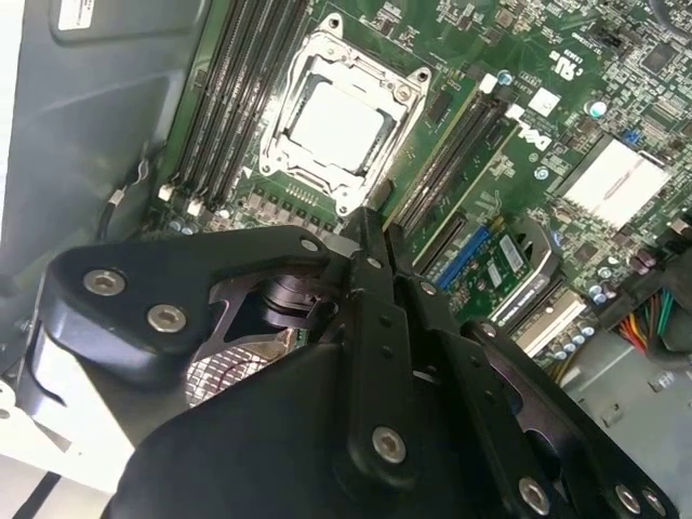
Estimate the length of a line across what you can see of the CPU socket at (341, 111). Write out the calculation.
Actual span ≈ 8.2 cm
Edges: (301, 181), (372, 60)
Span in pixels = √((372 − 301)² + (181 − 60)²) = 140 px
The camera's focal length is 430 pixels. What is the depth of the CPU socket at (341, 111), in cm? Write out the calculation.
Distance from the camera = focal length × actual span / span in pixels = 430 × 8.2 / 140 = 25.2 cm
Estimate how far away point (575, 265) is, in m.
0.288
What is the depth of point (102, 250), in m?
0.080
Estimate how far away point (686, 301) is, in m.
0.236
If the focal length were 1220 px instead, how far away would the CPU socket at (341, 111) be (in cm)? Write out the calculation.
Distance from the camera = focal length × actual span / span in pixels = 1220 × 8.2 / 140 = 71.5 cm
